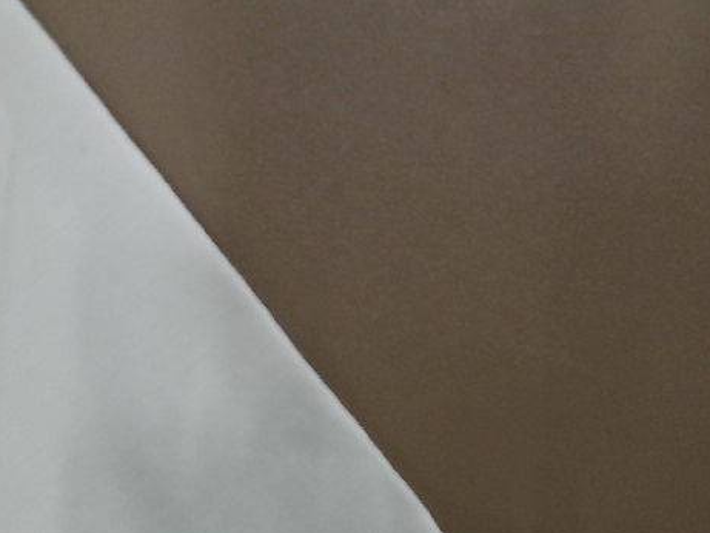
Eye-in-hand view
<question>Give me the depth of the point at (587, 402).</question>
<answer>0.148 m, roughly.</answer>
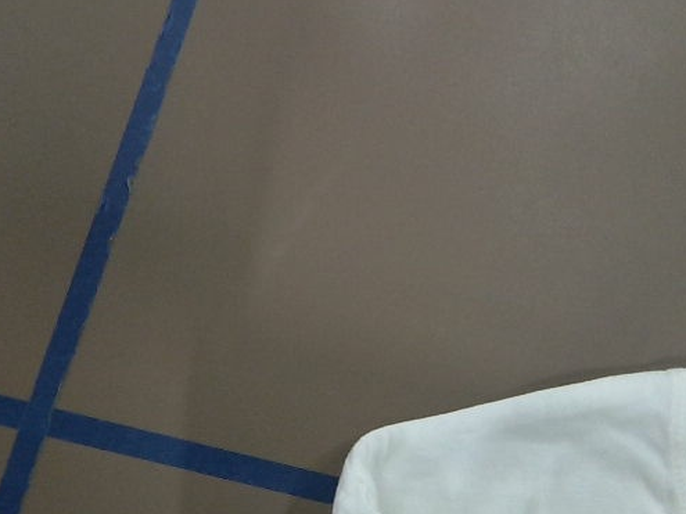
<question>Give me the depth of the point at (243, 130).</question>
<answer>0.254 m, roughly.</answer>
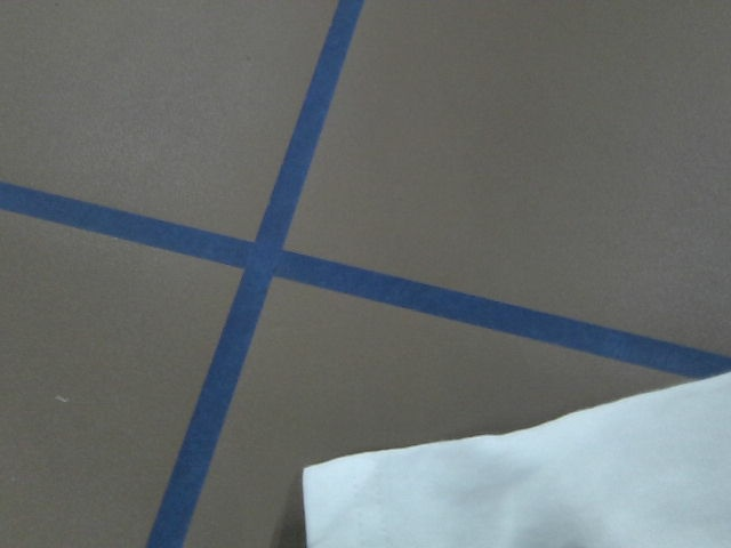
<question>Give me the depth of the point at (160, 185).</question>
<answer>0.187 m, roughly.</answer>
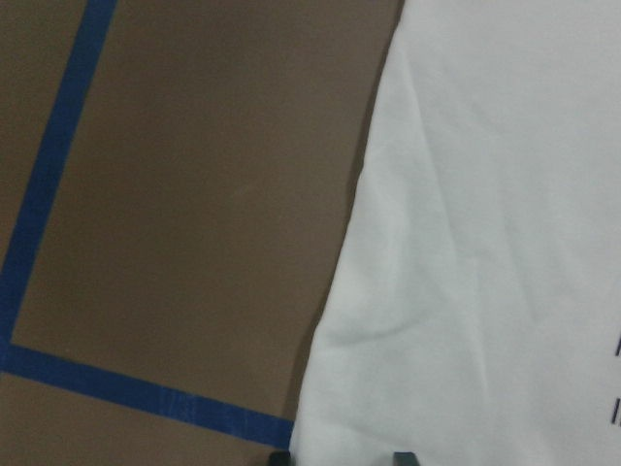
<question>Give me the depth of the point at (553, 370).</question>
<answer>0.159 m, roughly.</answer>
